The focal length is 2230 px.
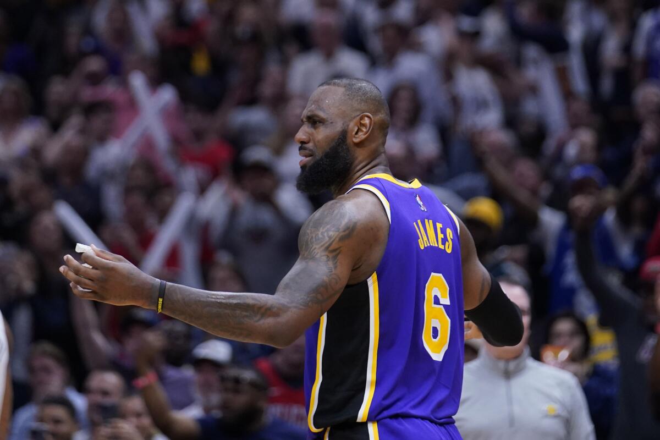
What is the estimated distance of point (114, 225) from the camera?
21734 millimetres

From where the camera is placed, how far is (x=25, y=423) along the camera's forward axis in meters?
17.1

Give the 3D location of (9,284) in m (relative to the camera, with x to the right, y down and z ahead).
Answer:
(-2.85, 0.58, 19.84)

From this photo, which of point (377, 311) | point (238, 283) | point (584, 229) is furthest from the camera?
point (238, 283)

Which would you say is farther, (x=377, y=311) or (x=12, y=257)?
(x=12, y=257)

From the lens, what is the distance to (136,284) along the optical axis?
7625mm

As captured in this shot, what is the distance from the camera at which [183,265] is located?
73.4 feet

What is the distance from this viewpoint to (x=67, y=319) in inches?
794

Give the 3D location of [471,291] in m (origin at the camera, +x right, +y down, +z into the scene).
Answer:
(0.62, 0.31, 9.77)

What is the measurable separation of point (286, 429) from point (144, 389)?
3.39 ft

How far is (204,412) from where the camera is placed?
1681 centimetres

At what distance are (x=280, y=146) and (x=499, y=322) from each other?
14.0 meters

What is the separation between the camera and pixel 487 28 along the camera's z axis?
28.1m

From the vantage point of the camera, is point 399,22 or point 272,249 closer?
point 272,249

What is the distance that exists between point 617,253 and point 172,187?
5451 mm

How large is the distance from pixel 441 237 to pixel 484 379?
377cm

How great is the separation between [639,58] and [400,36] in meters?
2.80

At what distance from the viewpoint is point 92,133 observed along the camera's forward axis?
82.9 feet

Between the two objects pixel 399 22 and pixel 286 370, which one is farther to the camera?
pixel 399 22

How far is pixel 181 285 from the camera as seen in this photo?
7.91 metres

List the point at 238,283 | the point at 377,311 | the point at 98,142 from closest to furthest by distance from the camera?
the point at 377,311 → the point at 238,283 → the point at 98,142

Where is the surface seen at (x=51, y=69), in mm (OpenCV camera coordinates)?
(-3698, -2008, 29625)

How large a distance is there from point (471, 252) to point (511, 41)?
18299 millimetres
